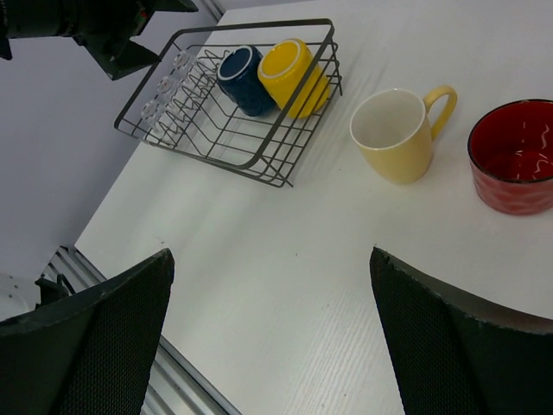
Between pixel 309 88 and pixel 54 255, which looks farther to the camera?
pixel 54 255

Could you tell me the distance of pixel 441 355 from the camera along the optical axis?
8.4cm

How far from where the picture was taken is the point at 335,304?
16.03 inches

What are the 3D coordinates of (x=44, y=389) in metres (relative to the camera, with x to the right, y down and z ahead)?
(-0.045, 0.036, 0.066)

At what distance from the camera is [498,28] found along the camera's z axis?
449 millimetres

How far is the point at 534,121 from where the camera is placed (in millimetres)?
326

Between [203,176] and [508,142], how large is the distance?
1.550ft

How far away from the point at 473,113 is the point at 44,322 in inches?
18.82

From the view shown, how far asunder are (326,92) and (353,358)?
37.8cm

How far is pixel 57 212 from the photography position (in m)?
0.78

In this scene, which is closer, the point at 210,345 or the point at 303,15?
the point at 210,345

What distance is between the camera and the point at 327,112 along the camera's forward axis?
1.779 feet

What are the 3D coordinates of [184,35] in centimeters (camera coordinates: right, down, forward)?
(-23.5, -44.7, 87.0)

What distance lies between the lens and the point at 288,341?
0.42 m

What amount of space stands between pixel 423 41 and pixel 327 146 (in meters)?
0.21

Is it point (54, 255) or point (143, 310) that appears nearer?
point (143, 310)

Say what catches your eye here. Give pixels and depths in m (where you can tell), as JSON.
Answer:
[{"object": "cream mug", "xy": [394, 133], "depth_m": 0.416}, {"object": "red mug", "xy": [517, 165], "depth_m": 0.368}, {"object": "rack", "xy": [259, 27]}]

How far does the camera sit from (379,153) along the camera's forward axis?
1.176 feet
